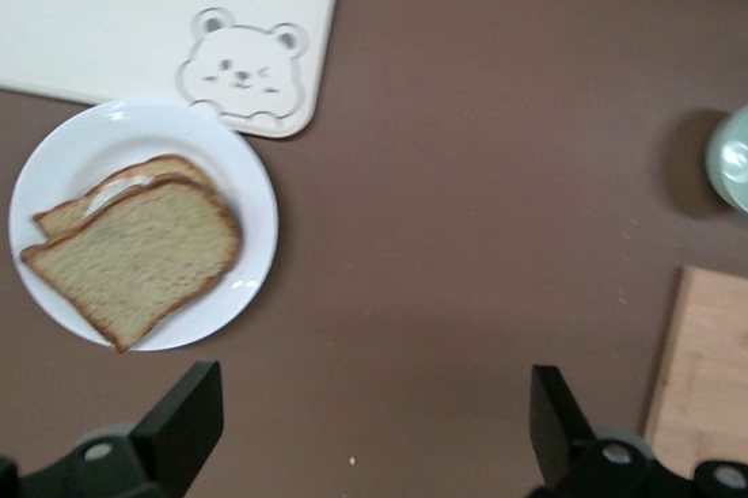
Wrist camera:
Measured at the fingertips, my distance to the slice at 136,261 is 35.8 cm.
Measured at the fingertips, my distance to the plate at 60,164 is 43.8 cm.
